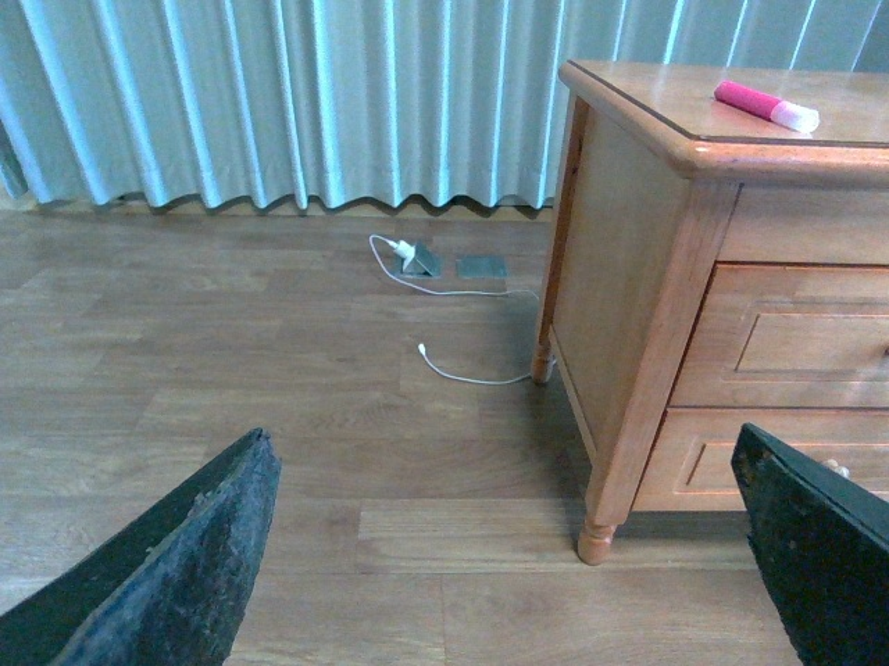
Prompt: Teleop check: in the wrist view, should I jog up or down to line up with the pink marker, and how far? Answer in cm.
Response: up by 1.1 cm

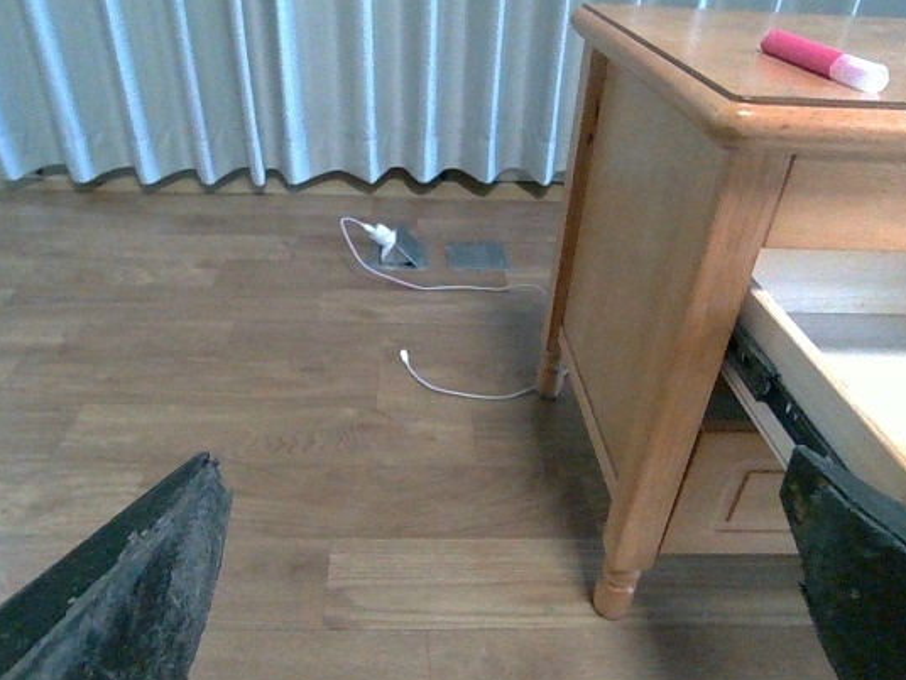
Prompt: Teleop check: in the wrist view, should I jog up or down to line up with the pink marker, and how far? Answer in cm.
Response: up by 0.8 cm

